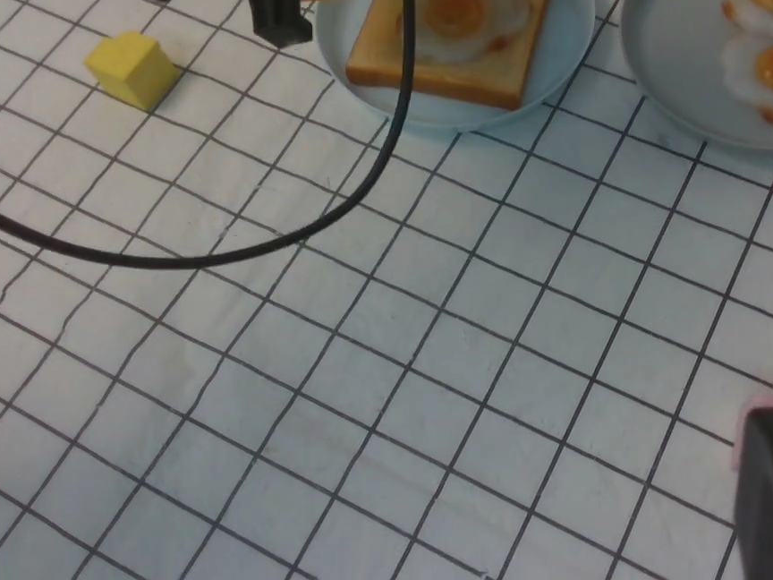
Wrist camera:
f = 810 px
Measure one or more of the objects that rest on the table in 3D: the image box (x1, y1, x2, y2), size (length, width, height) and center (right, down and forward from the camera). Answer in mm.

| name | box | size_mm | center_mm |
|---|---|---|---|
| yellow cube | [85, 31, 179, 111] | [38, 37, 35] | [-164, -144, 560] |

